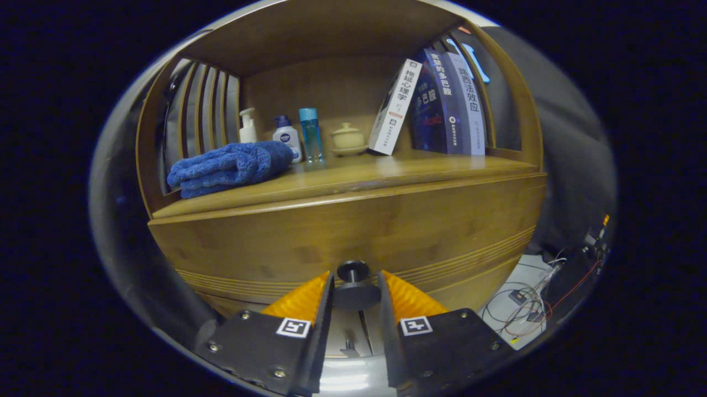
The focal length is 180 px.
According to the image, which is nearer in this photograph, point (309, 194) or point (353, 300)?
point (353, 300)

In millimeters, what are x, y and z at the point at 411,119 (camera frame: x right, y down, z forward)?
(137, -250, 392)

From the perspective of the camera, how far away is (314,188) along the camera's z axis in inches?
5.24

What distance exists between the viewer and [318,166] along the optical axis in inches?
10.32

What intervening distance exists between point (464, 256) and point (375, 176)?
0.424 feet

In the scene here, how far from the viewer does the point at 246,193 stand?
0.143m

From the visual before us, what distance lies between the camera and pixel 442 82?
8.68 inches

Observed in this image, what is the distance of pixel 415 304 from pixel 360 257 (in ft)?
0.215

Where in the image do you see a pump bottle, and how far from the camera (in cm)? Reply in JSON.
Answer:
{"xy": [248, 127], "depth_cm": 33.4}

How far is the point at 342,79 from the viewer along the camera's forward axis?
0.377m

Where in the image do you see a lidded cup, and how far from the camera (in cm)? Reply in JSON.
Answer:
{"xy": [348, 137], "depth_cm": 34.4}

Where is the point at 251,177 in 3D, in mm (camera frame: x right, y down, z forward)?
(-122, -37, 181)

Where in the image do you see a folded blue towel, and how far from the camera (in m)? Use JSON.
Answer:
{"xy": [229, 166], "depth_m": 0.167}

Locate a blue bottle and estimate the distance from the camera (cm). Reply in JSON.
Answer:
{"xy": [310, 133], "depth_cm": 35.6}

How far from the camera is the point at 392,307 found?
0.274 ft

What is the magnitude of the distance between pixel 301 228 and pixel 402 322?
0.322ft

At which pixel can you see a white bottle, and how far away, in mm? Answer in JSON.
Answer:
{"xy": [288, 137], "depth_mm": 367}

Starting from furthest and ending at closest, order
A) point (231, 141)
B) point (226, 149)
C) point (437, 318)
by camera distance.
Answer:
point (231, 141), point (226, 149), point (437, 318)

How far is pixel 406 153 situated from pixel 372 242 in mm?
253

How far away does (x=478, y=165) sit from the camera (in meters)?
0.160

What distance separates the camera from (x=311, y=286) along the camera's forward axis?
112 mm

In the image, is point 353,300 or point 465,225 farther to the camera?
point 465,225
